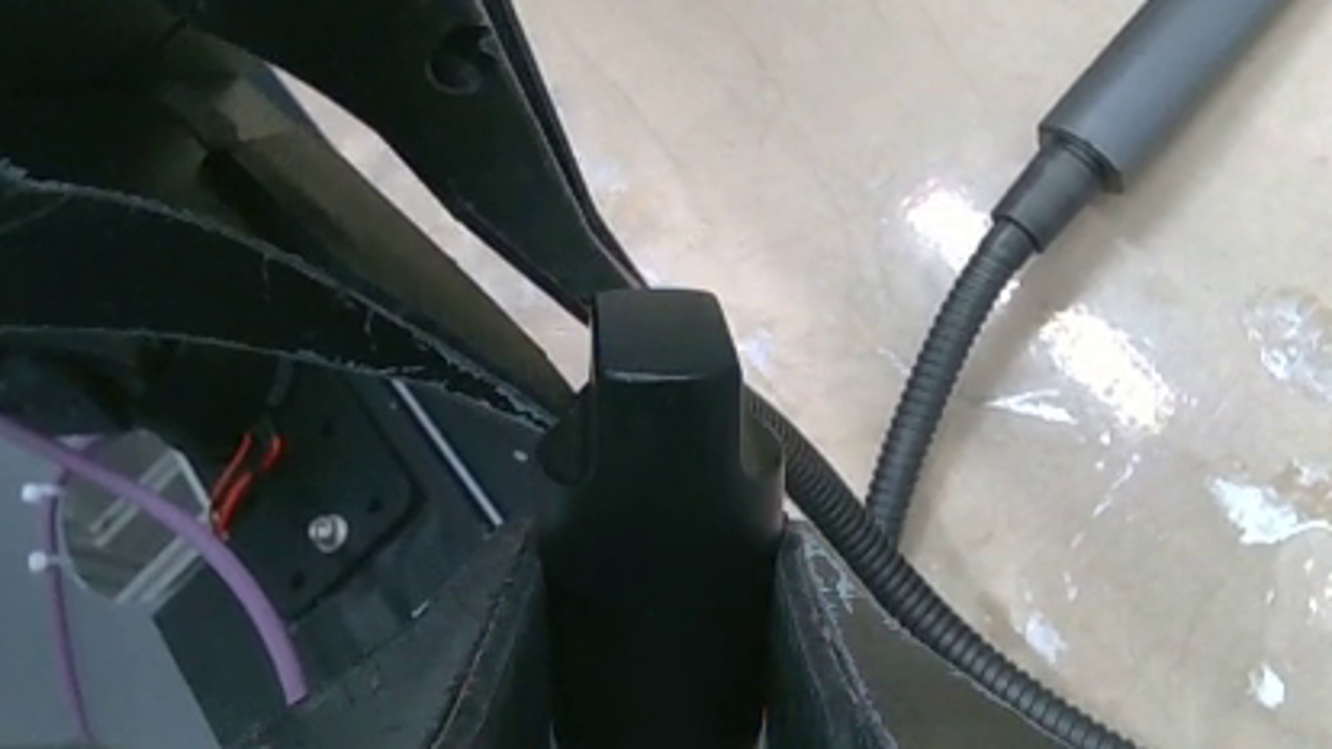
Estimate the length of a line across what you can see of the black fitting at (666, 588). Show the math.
Physical size: about 2.2 cm
Edges: (548, 588), (770, 588)
Apparent size = 770 - 548 = 222 px
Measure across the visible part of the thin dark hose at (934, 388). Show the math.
Physical size: about 9.4 cm
Edges: (874, 519), (1010, 227)
Apparent size = sqrt((1010 - 874)^2 + (519 - 227)^2) = 322 px
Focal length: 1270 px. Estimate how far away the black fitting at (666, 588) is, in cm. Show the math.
Depth = focal length * physical size / apparent size = 1270 * 2.2 / 222 = 12.6 cm
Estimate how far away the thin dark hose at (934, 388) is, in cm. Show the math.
Depth = focal length * physical size / apparent size = 1270 * 9.4 / 322 = 37.1 cm
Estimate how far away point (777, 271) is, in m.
0.429
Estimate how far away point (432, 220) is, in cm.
47.1
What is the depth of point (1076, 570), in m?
0.364
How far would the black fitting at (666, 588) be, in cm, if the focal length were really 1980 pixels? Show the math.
Depth = focal length * physical size / apparent size = 1980 * 2.2 / 222 = 19.6 cm
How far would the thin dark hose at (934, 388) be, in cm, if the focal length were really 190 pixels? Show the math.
Depth = focal length * physical size / apparent size = 190 * 9.4 / 322 = 5.5 cm
